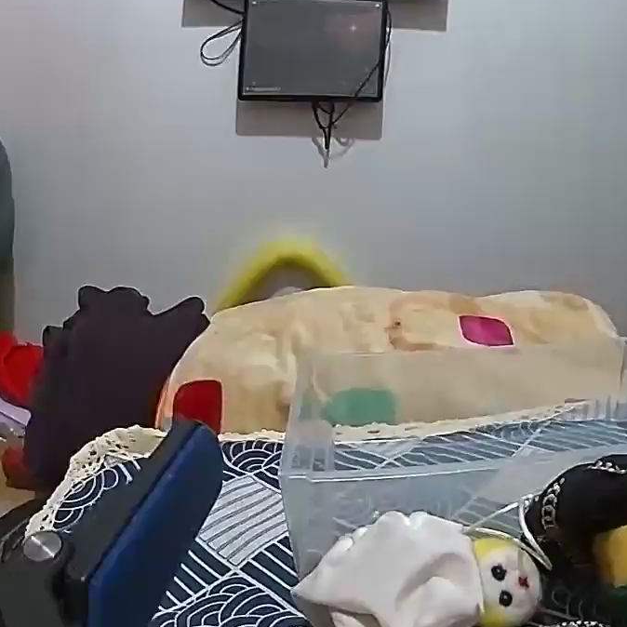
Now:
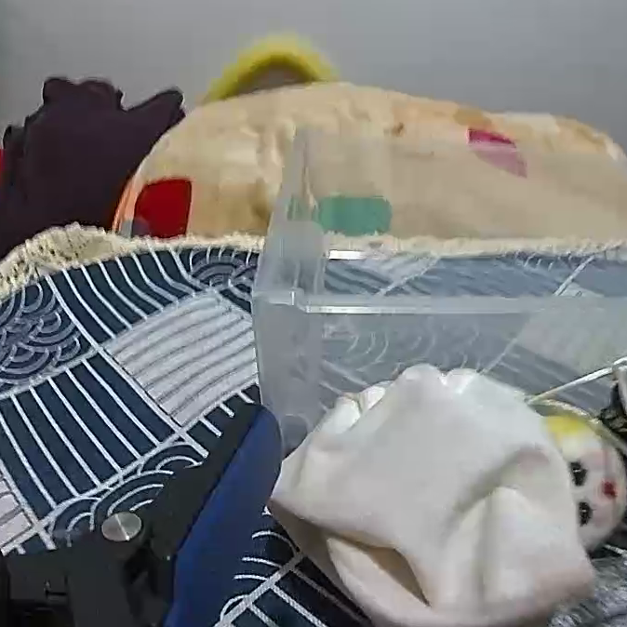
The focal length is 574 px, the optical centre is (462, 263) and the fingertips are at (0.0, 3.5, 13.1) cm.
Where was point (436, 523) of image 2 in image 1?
[394, 597]
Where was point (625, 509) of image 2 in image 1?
[540, 596]
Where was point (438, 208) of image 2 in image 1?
[442, 389]
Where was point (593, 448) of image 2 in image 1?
[511, 556]
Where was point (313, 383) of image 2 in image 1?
[328, 532]
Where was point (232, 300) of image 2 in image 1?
[265, 480]
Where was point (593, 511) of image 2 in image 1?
[513, 597]
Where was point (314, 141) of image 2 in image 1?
[324, 346]
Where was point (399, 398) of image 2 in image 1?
[375, 532]
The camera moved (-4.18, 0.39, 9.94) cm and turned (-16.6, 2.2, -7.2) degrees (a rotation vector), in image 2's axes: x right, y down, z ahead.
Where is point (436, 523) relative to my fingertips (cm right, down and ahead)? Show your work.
Match in image 1: (394, 597)
Lens distortion: too large to triangulate
Depth ≈ 12.4 cm
Right of the camera ≈ -0.6 cm
Down from the camera ≈ 6.1 cm
Offset = (right, down, depth) - fingertips = (-0.6, 6.1, 12.4) - (0.0, 3.5, 13.1) = (-0.6, 2.6, -0.7) cm
If I closed now, would that point be between the fingertips? no
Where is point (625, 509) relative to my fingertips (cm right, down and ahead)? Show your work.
Match in image 1: (540, 596)
Lens distortion: too large to triangulate
Depth ≈ 17.0 cm
Right of the camera ≈ 5.3 cm
Down from the camera ≈ 8.0 cm
Offset = (right, down, depth) - fingertips = (5.3, 8.0, 17.0) - (0.0, 3.5, 13.1) = (5.3, 4.5, 3.9) cm
If I closed now, would that point be between the fingertips? no
